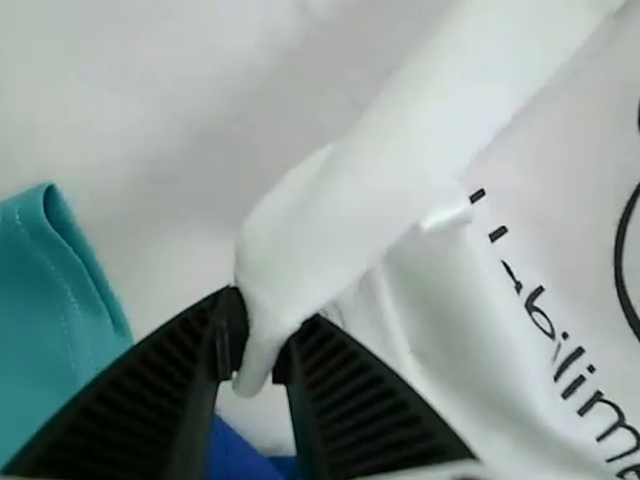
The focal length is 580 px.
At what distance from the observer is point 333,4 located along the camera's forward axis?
174 mm

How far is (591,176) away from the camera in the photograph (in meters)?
0.18

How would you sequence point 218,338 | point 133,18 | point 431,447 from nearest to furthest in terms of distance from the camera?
point 431,447 → point 218,338 → point 133,18

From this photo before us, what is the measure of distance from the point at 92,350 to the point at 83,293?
19mm

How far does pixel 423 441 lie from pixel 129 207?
138mm

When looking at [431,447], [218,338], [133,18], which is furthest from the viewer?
[133,18]

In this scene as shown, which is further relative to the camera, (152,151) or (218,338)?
(152,151)

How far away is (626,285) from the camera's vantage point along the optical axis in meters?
0.19

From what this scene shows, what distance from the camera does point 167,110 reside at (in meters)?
0.18

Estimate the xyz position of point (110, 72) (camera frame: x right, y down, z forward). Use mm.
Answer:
(-68, -54, 184)

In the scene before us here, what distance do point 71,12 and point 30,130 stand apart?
0.136 feet

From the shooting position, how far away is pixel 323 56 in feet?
0.58

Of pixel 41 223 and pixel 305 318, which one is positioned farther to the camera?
pixel 41 223

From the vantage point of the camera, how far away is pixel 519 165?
182 mm

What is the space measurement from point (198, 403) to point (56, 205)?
0.12 metres

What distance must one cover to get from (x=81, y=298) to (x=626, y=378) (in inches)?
7.10

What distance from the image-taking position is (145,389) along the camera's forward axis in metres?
0.10

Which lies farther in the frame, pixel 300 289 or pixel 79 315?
pixel 79 315

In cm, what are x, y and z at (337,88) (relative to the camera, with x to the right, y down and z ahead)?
(0.5, -4.7, 18.0)

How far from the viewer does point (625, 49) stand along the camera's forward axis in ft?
0.57

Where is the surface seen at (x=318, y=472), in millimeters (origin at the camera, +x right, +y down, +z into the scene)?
(0, 33, 83)

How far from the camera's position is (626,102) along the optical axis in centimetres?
17.6

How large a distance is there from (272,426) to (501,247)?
0.326 ft
